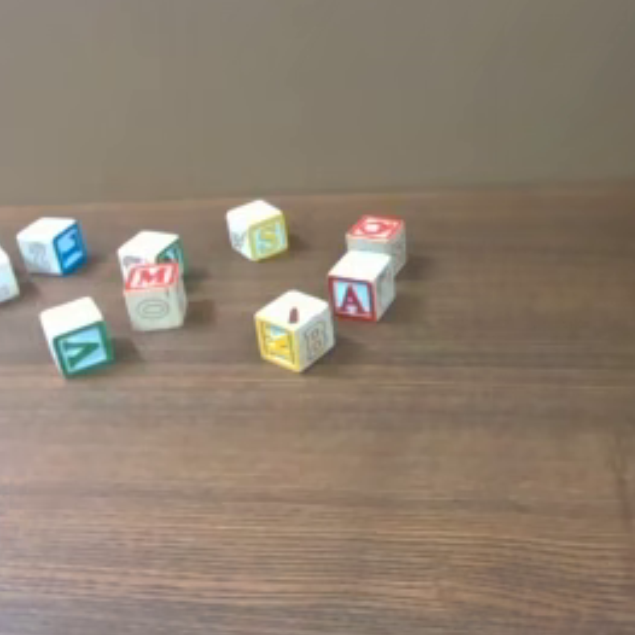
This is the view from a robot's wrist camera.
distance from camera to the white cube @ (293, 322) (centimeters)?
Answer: Estimated at 41.9 cm.
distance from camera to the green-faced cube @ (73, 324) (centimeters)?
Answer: Estimated at 43.4 cm.
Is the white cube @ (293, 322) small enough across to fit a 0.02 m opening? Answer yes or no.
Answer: no
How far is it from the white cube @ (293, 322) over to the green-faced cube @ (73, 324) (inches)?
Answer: Roughly 4.9 in in a straight line.
